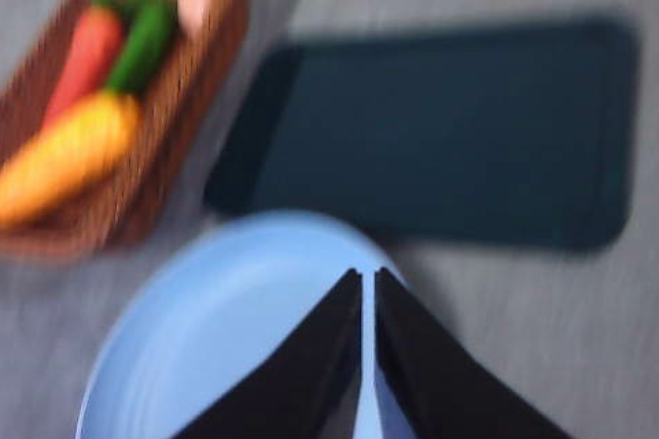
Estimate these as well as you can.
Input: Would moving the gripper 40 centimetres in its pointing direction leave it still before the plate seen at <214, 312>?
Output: no
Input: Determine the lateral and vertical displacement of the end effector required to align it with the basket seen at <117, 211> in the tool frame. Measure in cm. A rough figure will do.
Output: left 15 centimetres, down 10 centimetres
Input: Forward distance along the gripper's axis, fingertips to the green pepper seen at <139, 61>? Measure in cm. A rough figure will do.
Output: 38 centimetres
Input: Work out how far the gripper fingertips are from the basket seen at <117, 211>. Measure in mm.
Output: 288 millimetres
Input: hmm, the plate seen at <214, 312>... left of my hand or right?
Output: left
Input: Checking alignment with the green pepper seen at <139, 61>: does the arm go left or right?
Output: left
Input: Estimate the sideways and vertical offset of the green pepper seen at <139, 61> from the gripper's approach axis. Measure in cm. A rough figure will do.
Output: left 18 centimetres, down 5 centimetres
